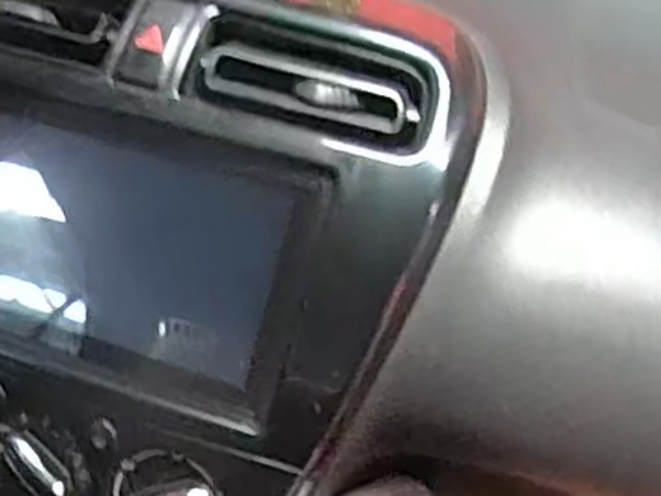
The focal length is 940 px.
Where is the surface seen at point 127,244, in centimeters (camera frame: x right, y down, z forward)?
(-9.1, -0.2, 41.3)

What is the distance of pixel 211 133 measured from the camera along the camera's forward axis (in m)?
0.402

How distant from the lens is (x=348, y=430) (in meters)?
0.408

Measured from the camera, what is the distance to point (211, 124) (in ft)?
1.323

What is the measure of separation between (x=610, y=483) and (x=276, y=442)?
140 millimetres

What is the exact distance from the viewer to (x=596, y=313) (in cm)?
40.4

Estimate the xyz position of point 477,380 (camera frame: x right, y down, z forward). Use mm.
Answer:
(61, 56, 404)

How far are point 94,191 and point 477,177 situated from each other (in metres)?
0.168

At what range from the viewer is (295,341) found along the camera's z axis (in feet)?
1.324

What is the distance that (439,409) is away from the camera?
1.334 feet

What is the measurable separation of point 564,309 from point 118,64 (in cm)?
22.0

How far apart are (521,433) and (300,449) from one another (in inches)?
3.66

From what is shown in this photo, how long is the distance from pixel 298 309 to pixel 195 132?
0.291 feet

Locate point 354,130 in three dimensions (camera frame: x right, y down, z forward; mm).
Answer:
(10, -50, 405)

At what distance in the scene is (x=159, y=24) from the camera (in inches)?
16.37

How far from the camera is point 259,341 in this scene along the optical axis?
15.89 inches

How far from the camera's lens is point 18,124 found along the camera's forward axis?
1.378ft

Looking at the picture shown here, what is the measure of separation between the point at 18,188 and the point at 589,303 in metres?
0.255
